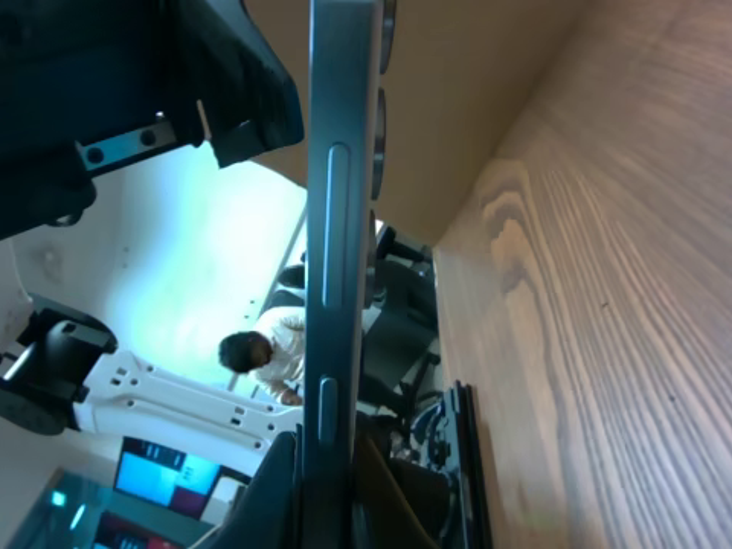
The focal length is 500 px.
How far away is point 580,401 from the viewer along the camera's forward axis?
15.33 inches

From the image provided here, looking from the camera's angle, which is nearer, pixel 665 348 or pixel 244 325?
pixel 665 348

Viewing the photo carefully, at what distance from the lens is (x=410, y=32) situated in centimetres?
71.5

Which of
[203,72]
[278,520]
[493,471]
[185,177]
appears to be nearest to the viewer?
[278,520]

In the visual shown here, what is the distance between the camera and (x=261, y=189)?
2656mm

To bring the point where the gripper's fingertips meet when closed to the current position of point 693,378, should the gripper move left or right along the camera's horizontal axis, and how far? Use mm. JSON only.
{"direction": "right", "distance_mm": 200}

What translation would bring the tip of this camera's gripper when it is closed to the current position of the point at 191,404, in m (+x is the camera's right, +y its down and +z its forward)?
(-0.134, 0.071, 0.296)

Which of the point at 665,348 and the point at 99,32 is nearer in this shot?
the point at 99,32

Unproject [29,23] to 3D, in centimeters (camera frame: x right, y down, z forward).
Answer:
(-9.7, -7.2, 13.4)

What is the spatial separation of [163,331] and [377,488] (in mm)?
3258

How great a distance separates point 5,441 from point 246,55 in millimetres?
4039

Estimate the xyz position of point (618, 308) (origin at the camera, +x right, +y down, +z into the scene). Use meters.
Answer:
(0.191, 0.026, 0.391)

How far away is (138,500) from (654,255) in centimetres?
187.3

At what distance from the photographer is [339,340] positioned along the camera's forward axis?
0.223 ft

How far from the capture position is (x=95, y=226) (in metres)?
2.756

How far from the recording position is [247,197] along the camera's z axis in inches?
105.29

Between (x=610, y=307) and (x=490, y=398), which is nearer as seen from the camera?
(x=610, y=307)

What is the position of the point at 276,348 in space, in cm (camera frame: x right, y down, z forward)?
(-46.5, 38.3, 253.9)

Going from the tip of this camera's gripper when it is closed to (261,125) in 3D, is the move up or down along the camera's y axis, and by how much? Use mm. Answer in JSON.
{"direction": "up", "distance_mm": 73}

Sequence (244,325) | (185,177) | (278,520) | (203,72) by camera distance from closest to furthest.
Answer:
(278,520) < (203,72) < (185,177) < (244,325)

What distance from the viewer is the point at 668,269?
36.0 centimetres

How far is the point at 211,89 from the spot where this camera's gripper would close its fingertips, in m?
0.108

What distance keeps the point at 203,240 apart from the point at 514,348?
2533mm

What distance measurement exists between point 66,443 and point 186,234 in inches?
70.74

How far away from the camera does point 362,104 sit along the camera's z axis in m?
0.061

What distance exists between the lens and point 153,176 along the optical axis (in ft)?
8.649

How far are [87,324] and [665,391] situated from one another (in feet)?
1.425
